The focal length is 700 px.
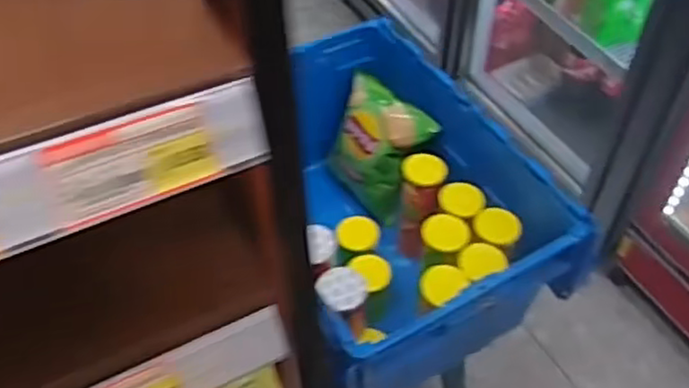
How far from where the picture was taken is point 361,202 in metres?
1.36

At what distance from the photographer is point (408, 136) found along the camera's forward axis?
1.23 m

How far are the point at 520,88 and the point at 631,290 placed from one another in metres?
0.67

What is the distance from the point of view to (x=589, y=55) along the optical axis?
67.18 inches

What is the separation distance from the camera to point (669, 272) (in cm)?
157.9

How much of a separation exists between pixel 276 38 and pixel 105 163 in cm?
13.2

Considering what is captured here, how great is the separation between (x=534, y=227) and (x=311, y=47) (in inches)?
20.59

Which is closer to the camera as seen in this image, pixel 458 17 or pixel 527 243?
pixel 527 243

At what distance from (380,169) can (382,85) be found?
0.552 feet

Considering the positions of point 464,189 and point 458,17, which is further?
point 458,17

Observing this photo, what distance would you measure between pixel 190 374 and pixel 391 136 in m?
0.82

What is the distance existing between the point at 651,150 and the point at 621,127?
0.08 m

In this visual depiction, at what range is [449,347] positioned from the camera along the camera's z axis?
100.5 cm

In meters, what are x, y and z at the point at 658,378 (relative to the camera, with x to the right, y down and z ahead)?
(0.723, 0.420, 1.610)

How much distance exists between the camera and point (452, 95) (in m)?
1.19

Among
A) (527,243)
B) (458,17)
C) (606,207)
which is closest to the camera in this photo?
(527,243)

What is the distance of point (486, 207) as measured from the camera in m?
1.12

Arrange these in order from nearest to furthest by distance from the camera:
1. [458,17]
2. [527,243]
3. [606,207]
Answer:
[527,243] < [606,207] < [458,17]

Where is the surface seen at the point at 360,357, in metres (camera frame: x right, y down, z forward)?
(0.022, 0.199, 0.880)

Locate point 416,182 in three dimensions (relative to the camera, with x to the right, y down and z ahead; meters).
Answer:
(0.121, -0.020, 1.155)

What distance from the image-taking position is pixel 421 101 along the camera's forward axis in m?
1.25

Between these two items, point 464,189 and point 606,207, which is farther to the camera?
point 606,207

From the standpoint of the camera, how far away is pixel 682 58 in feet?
4.22
